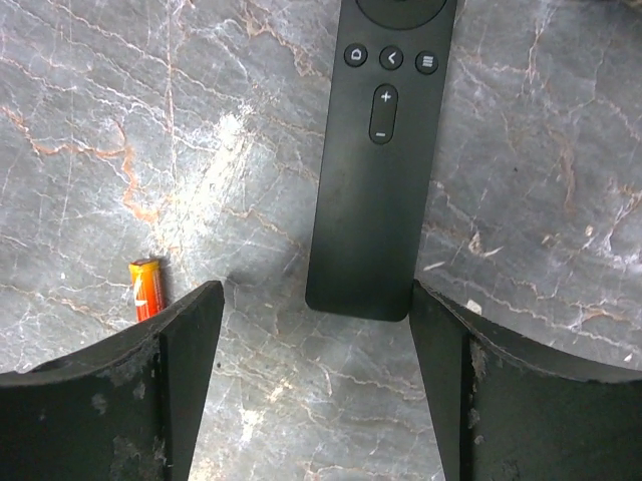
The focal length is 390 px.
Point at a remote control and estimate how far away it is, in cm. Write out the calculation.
Position in the image: (393, 42)
Edge pixels: (324, 148), (431, 162)
Size in the image = sqrt((431 - 324)^2 + (162 - 148)^2) = 108 px
True size: about 3.8 cm
Distance = focal length * true size / size in the image = 390 * 3.8 / 108 = 13.7 cm
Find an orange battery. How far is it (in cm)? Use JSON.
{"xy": [145, 270], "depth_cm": 15.0}
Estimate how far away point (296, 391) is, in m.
0.162
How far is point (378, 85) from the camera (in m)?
0.133
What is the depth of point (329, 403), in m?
0.162
